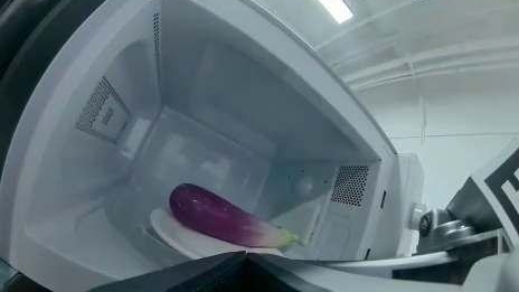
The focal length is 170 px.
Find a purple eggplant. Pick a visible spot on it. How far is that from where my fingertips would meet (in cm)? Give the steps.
Where the fingertips would meet: at (263, 244), depth: about 11.0 cm
Purple eggplant: at (199, 209), depth: about 15.9 cm
Forward = object depth - fingertip depth = 15.9 - 11.0 = 4.9 cm
Right of the fingertips: about -5.9 cm
Down from the fingertips: about -1.1 cm
Distance = sqrt(forward^2 + right^2 + down^2) = sqrt(4.9^2 + (-5.9)^2 + (-1.1)^2) = 7.7 cm
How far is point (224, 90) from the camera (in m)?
0.199
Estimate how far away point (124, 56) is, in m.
0.106
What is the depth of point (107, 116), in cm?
16.1
